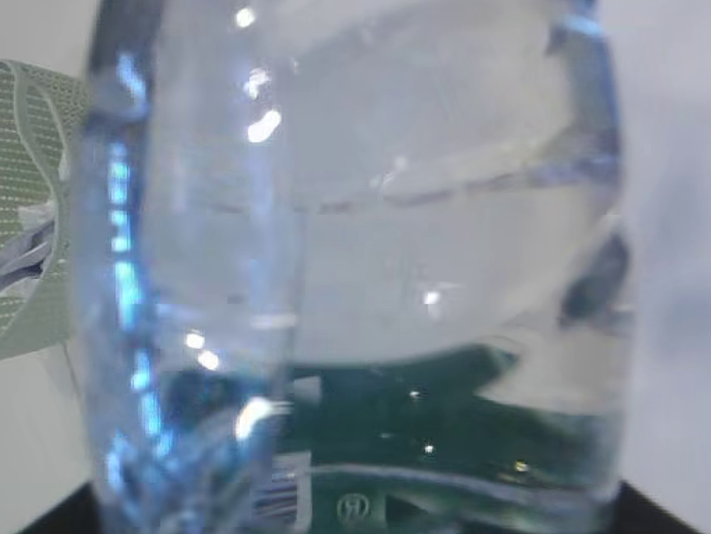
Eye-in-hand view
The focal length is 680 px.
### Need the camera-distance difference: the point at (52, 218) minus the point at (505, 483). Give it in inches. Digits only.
15

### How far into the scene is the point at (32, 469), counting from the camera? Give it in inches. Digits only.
25

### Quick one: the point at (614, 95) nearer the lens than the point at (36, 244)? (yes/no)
Yes.

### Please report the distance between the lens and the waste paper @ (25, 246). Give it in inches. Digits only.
19

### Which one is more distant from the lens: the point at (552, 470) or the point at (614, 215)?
point at (614, 215)

